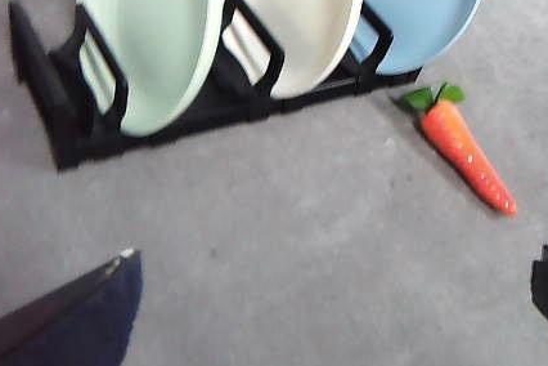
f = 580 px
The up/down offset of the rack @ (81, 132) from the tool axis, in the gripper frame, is 86 mm down.
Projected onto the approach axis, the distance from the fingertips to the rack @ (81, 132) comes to 355 mm.
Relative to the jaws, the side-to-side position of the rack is 216 mm left.
